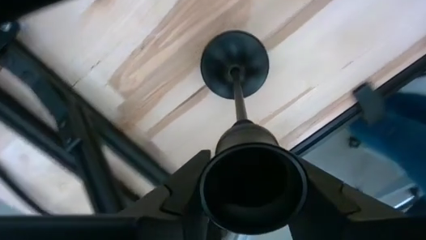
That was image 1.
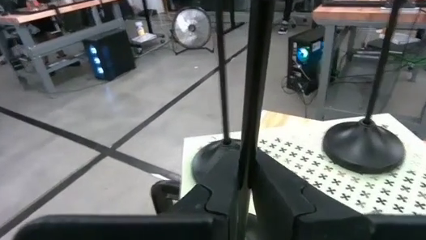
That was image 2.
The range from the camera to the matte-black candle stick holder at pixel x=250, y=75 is 8.0 cm.
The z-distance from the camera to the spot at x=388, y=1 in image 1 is 26.8 cm.
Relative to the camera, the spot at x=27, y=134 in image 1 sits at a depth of 25.5 cm.
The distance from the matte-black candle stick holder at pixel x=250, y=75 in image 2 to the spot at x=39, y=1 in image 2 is 352.9 cm.
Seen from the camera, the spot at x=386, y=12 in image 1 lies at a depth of 27.2 cm.
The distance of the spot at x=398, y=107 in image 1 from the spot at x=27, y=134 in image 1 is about 95.4 cm.
